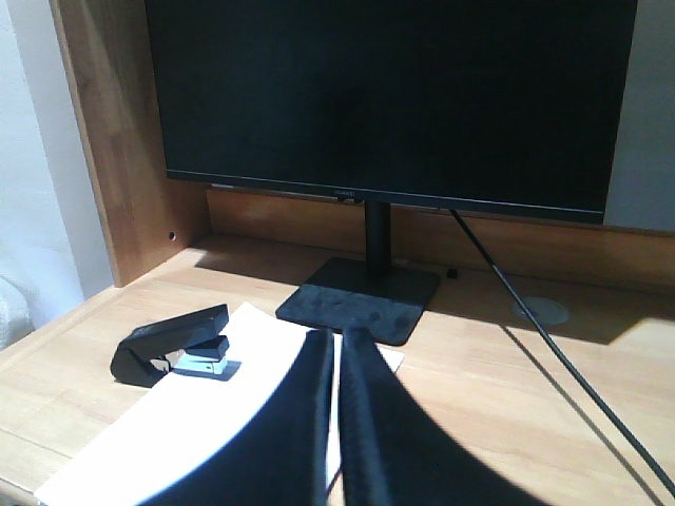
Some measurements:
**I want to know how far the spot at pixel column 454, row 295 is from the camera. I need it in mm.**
approx. 686mm

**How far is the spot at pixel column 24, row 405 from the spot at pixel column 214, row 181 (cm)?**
approx. 32.5cm

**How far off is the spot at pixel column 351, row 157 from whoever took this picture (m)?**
approx. 0.584m

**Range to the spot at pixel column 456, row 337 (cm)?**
approx. 60.0cm

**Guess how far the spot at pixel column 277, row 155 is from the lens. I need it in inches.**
approx. 24.6in

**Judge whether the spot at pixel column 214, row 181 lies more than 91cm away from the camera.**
no

